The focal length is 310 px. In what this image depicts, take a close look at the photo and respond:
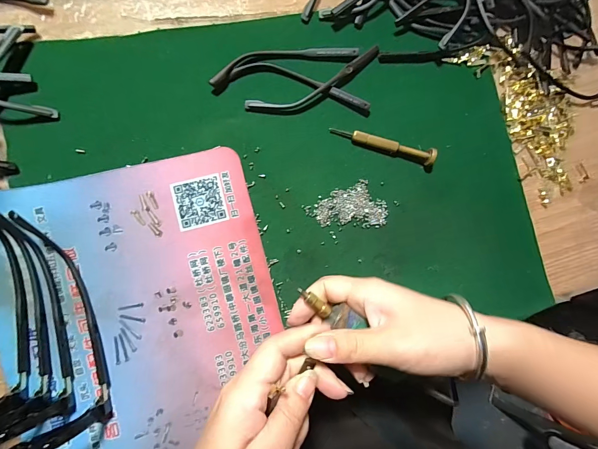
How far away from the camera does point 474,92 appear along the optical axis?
0.976ft

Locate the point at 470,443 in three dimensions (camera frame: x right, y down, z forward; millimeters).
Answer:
(598, 763, 1089)

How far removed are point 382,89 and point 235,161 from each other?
0.493 feet

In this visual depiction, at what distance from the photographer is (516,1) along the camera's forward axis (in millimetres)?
291

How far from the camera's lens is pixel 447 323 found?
0.19m

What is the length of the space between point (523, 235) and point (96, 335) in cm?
37.3

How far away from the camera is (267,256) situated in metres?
0.26

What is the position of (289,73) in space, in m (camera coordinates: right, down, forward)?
(-0.008, -0.129, 0.266)

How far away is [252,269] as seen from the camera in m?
0.25

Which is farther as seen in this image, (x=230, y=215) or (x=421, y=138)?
(x=421, y=138)

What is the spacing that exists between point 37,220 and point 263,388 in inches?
8.08

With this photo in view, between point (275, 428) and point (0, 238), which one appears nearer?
point (275, 428)

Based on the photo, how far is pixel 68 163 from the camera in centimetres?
24.0

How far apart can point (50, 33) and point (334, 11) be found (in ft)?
0.76

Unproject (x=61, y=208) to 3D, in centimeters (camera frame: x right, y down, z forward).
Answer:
(-18.0, -1.2, 23.6)

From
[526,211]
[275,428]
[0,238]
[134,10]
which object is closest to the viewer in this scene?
[275,428]

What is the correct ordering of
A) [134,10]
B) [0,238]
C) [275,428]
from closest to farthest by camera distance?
[275,428] < [0,238] < [134,10]

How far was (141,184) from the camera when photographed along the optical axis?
24.6cm

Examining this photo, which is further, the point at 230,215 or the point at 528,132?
the point at 528,132

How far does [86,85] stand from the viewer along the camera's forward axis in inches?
9.71

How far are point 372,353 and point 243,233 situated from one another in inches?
5.17

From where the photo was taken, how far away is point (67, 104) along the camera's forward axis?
9.61 inches
